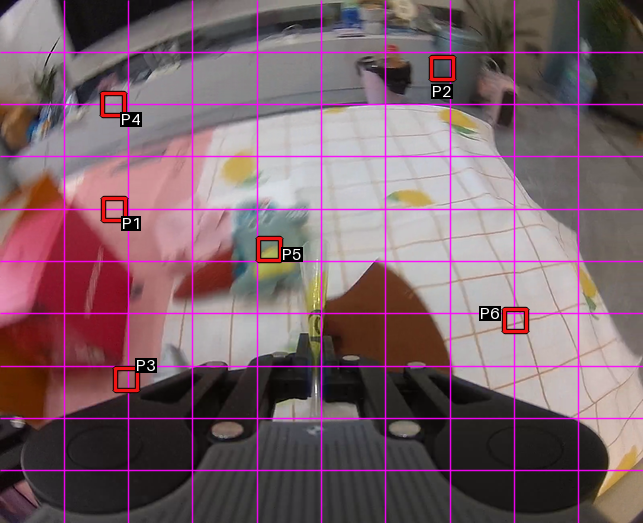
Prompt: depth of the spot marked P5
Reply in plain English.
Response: That's 239 mm.

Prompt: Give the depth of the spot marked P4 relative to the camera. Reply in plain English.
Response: Estimated at 1234 mm.

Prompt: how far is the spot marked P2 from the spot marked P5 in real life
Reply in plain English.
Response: About 1484 mm.

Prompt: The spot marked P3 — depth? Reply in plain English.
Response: 218 mm from the camera.

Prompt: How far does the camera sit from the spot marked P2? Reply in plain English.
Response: It's about 1141 mm away.

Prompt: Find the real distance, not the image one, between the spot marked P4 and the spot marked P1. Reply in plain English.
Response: I'd say 1521 mm.

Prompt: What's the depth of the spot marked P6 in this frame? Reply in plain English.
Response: About 209 mm.

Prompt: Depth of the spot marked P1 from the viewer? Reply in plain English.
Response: 353 mm.

